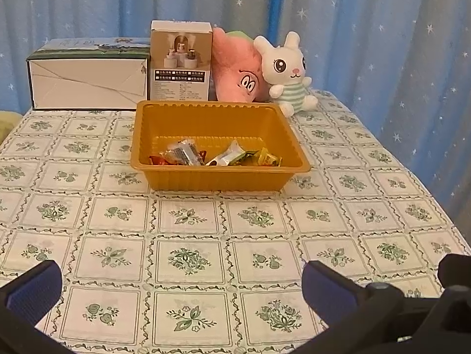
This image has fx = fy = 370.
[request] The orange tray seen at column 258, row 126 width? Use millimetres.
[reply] 273 mm
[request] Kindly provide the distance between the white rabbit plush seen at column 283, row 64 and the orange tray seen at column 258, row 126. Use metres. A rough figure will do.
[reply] 0.18 m
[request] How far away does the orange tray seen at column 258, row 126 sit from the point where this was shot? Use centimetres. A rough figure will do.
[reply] 71 cm
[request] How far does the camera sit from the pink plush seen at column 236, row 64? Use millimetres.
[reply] 803 mm
